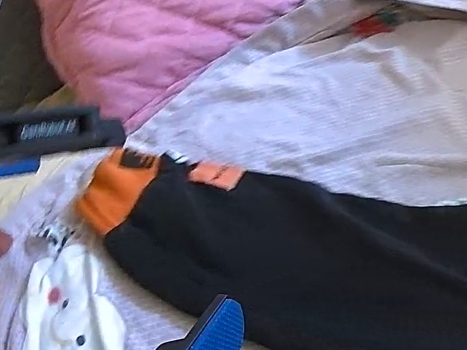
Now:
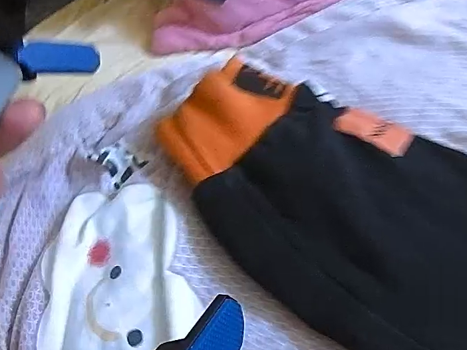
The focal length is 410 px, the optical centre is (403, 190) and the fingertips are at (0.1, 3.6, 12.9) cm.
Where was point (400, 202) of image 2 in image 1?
[233, 221]
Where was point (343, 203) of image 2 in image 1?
[193, 229]
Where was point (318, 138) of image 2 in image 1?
[176, 190]
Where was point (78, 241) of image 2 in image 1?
[40, 291]
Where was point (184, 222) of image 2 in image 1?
[102, 262]
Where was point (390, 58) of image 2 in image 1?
[231, 116]
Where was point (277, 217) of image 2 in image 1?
[154, 246]
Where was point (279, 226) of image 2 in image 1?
[156, 252]
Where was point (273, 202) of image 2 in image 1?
[151, 237]
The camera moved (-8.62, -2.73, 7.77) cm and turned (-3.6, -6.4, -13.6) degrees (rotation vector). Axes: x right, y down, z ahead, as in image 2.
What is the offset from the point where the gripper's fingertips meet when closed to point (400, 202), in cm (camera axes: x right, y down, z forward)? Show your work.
Match in image 1: (233, 221)
Lens distortion: too large to triangulate
Depth ≈ 20.0 cm
Right of the camera = (x - centre x) * depth / focal length = (400 - 403) * 20.0 / 410 = -0.1 cm
Down from the camera = (y - centre y) * depth / focal length = (202 - 190) * 20.0 / 410 = 0.6 cm
From the fingertips = (right, down, depth) - fingertips = (-0.1, 0.6, 20.0) - (0.1, 3.6, 12.9) = (-0.2, -3.0, 7.1) cm
Between the fingers? no
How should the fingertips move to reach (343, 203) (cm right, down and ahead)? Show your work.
Match in image 1: (193, 229)
Lens distortion: too large to triangulate
Depth ≈ 18.8 cm
Right of the camera = (x - centre x) * depth / focal length = (343 - 403) * 18.8 / 410 = -2.8 cm
Down from the camera = (y - centre y) * depth / focal length = (203 - 190) * 18.8 / 410 = 0.6 cm
From the fingertips = (right, down, depth) - fingertips = (-2.8, 0.6, 18.8) - (0.1, 3.6, 12.9) = (-2.9, -3.0, 5.9) cm
Between the fingers? no
